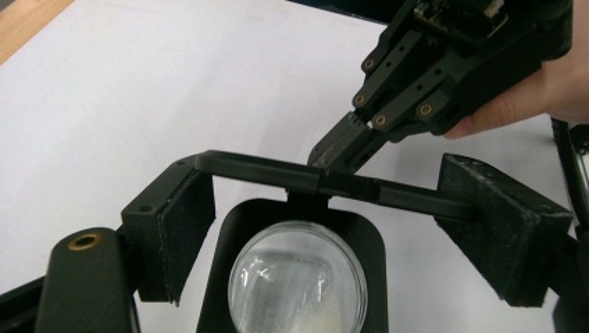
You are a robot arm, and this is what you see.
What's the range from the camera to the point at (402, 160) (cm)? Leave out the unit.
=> 25.8
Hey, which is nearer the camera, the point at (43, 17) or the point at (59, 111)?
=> point at (59, 111)
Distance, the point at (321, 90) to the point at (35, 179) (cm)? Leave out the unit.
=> 23.9
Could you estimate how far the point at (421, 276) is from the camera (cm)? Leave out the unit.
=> 21.3
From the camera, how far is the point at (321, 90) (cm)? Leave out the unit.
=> 28.7
